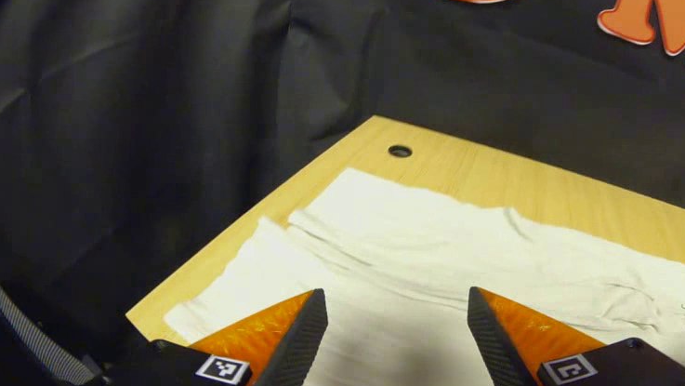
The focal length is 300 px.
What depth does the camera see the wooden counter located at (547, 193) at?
It's roughly 532 millimetres from the lens.
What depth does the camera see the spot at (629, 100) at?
It's roughly 396 millimetres from the lens.
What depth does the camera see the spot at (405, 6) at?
It's roughly 569 millimetres from the lens.
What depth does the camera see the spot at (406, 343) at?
It's roughly 305 millimetres from the lens.
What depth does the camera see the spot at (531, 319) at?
It's roughly 98 millimetres from the lens.
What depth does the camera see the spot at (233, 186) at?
It's roughly 838 millimetres from the lens.
